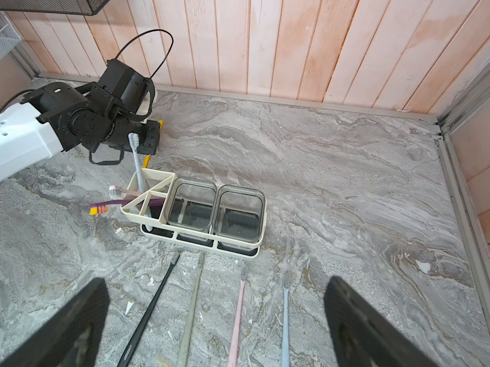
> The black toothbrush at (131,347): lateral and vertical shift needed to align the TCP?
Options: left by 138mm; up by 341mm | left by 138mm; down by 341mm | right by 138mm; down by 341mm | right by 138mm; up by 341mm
left by 138mm; down by 341mm
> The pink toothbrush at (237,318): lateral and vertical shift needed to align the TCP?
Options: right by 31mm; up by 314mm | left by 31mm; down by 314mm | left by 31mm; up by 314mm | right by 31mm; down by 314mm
right by 31mm; down by 314mm
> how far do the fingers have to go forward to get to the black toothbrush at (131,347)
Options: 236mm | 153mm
153mm
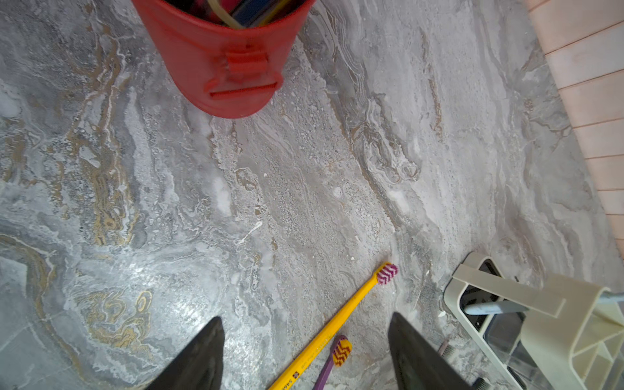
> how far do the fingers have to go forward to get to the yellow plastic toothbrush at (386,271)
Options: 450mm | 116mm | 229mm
116mm
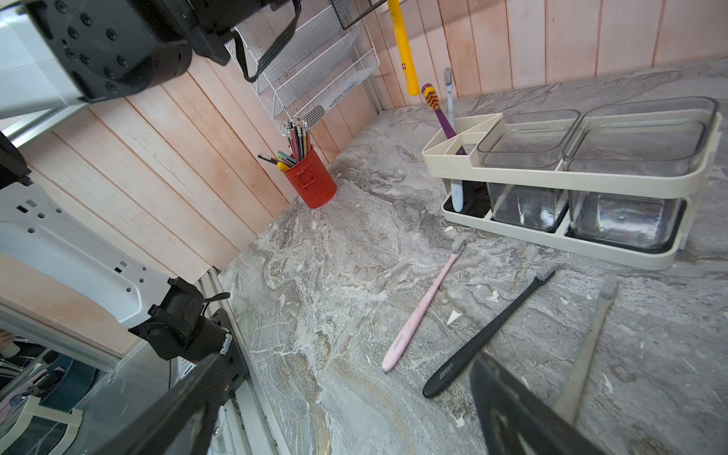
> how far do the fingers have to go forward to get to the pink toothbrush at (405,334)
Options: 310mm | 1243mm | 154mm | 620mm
154mm
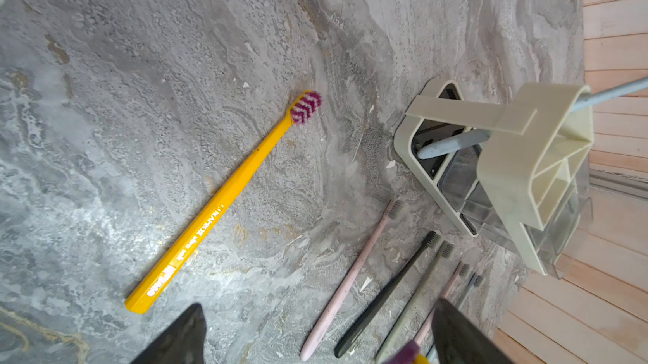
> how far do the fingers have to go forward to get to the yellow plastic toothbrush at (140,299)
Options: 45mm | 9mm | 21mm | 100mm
45mm
